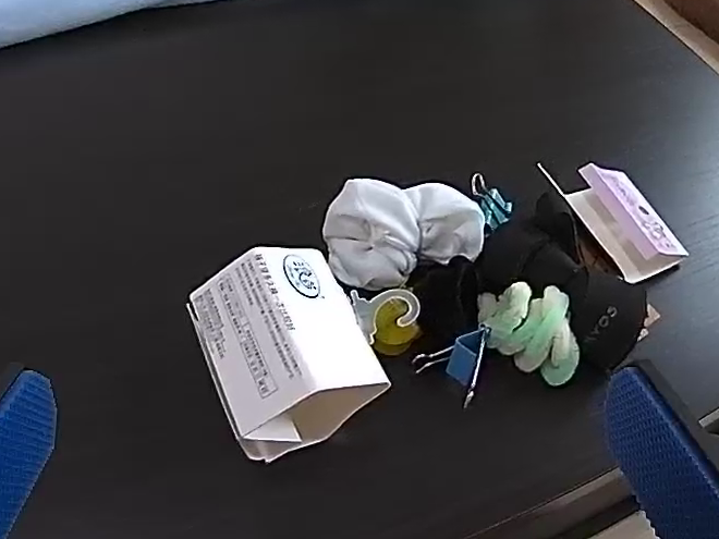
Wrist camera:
Question: How much jaw opening does the white box at 287,339 require? [centimetres] Reply in plain English.
Answer: Around 5.7cm, I'd say.

